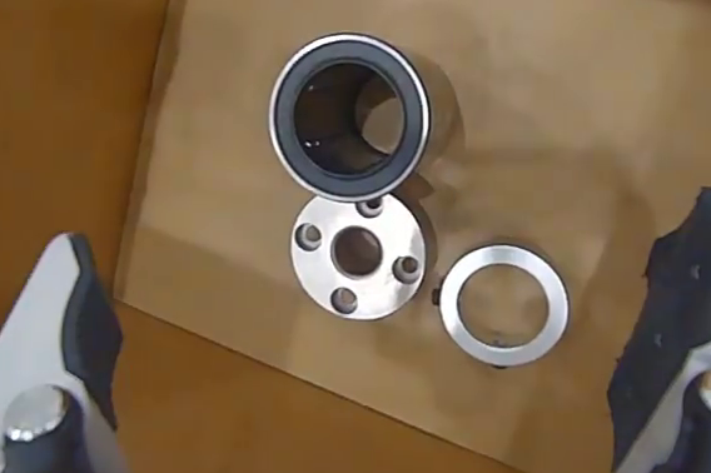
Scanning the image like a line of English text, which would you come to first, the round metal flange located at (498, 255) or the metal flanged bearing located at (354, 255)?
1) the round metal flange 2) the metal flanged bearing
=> 2
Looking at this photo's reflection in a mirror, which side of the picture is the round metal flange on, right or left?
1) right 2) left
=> 2
